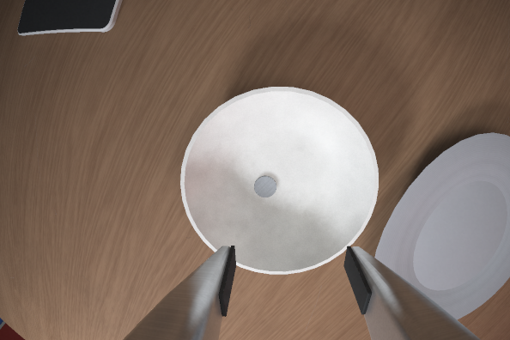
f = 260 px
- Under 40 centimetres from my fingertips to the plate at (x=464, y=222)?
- yes
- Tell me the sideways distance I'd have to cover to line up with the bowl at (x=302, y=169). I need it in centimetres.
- right by 1.4 centimetres
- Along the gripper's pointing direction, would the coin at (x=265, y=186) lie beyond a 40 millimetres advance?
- yes
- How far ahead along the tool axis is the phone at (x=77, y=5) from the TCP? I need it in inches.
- 3.2 inches
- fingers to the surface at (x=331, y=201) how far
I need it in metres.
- 0.092 metres
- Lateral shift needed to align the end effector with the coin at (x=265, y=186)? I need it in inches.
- left by 0.6 inches
